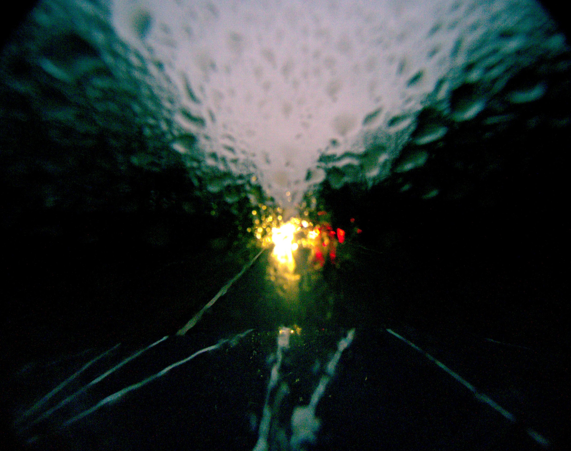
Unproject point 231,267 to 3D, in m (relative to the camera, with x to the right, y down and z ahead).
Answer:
(-2.48, 1.77, 8.98)

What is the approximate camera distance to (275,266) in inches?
327

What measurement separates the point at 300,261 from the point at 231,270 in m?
3.15

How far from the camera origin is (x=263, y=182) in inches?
1965

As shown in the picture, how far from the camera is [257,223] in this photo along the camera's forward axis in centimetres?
6745

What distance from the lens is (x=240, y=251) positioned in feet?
49.4

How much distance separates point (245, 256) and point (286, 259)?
10.5ft

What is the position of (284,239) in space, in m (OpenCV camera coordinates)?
(-0.40, 1.85, 32.85)

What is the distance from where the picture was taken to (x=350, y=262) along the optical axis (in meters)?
8.93

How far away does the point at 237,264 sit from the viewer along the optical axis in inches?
365

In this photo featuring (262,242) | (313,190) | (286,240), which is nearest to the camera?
(262,242)

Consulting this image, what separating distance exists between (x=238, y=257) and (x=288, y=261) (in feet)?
12.2

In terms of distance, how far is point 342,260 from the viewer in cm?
921

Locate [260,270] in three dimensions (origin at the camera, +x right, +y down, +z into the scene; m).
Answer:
(-0.98, 1.63, 7.67)

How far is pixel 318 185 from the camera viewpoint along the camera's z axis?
70.7m

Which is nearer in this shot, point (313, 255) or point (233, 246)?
point (313, 255)

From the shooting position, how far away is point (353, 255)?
10120mm

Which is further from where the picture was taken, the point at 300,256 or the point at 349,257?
the point at 300,256

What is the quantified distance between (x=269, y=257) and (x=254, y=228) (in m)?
47.0

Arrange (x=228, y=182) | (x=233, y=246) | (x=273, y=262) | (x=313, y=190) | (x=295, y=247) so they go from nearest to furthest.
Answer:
(x=273, y=262) → (x=295, y=247) → (x=233, y=246) → (x=228, y=182) → (x=313, y=190)

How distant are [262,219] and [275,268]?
219ft

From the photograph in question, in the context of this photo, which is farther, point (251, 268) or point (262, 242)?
point (262, 242)

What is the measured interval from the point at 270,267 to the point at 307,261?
2.15m
